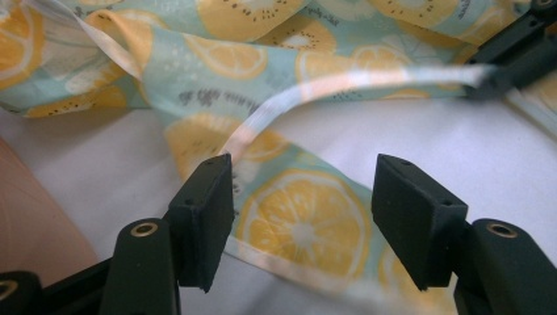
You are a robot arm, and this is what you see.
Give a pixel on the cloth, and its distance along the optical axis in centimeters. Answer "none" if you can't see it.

(302,223), 10.0cm

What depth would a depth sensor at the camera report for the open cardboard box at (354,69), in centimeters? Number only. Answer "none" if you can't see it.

none

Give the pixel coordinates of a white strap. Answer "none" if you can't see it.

(368,78)

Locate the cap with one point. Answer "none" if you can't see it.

none

